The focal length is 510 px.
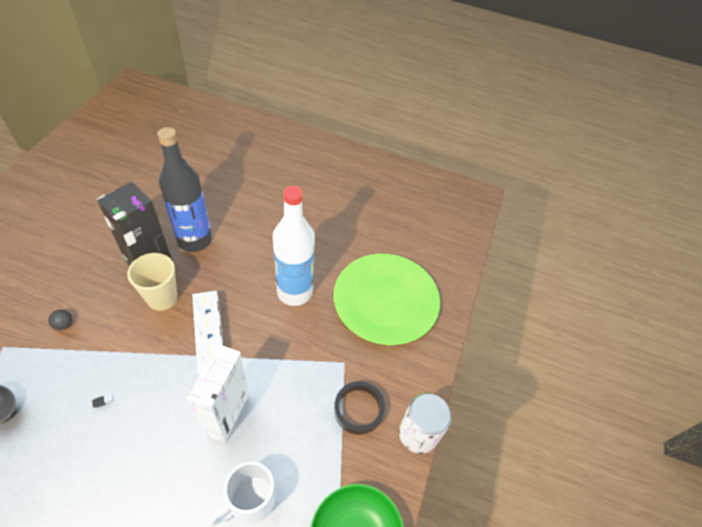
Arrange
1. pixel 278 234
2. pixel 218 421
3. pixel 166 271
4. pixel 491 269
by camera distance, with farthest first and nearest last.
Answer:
pixel 491 269, pixel 166 271, pixel 278 234, pixel 218 421

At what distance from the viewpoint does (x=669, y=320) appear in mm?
1873

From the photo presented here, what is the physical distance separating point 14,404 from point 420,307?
0.761 m

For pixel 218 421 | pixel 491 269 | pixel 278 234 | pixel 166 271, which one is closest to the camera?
pixel 218 421

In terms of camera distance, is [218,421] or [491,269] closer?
[218,421]

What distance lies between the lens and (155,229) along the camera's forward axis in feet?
3.344

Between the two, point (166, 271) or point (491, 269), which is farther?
point (491, 269)

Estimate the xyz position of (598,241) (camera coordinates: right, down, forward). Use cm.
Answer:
(103.0, -9.3, 208.1)

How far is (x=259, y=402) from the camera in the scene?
955 mm

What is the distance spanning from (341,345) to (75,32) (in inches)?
49.02

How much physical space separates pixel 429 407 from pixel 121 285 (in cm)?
67.7

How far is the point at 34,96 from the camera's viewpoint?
182.7 centimetres

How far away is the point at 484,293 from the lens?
74.08 inches

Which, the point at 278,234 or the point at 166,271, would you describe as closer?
the point at 278,234

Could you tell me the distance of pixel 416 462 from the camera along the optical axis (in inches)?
35.91

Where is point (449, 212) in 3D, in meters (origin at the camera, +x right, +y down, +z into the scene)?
(0.250, -0.128, 1.278)

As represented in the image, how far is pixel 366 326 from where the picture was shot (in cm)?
105.6

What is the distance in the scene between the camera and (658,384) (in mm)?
1713

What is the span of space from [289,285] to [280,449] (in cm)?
30.6

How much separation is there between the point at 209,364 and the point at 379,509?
1.214 ft

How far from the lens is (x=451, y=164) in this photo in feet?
7.490

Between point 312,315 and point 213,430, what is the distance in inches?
12.15

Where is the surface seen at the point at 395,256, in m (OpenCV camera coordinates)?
(0.102, -0.015, 1.157)
